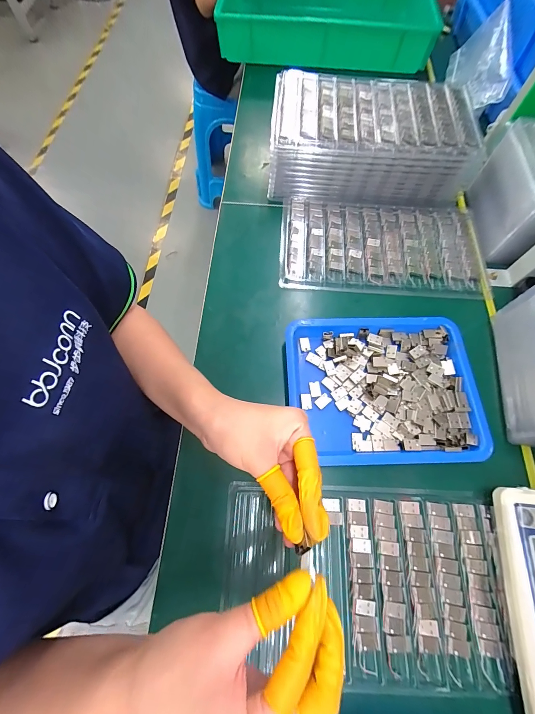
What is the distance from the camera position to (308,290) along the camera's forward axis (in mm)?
426

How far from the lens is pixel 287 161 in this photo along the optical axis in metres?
0.441

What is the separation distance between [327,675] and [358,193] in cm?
55.2

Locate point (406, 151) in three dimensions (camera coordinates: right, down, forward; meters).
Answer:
(0.192, -0.283, 0.417)

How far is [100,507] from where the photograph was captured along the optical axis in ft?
0.790

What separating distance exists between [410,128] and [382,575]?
1.839 ft

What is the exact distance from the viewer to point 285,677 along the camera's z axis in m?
0.163

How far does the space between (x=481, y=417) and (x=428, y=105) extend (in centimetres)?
43.9

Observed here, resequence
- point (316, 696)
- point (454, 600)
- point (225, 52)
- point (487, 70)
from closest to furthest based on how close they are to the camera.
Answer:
point (316, 696) → point (454, 600) → point (487, 70) → point (225, 52)

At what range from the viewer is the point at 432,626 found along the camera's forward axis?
0.916ft

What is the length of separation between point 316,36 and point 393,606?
3.270 ft

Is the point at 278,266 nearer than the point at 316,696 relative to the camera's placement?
No

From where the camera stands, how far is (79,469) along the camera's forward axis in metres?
0.221

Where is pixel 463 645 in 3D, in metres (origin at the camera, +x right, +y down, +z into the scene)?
(0.177, 0.261, 0.274)

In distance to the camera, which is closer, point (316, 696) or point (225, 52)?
point (316, 696)

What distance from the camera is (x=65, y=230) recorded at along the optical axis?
0.240 meters

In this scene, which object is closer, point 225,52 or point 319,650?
point 319,650

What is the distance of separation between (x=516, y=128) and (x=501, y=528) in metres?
0.498

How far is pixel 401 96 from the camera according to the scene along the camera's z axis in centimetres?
44.9

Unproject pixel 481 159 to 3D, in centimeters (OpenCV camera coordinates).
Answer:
(29.4, -27.0, 41.5)

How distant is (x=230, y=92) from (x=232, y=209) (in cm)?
85.9

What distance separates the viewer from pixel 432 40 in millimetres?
566

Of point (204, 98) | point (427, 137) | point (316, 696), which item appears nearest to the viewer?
point (316, 696)
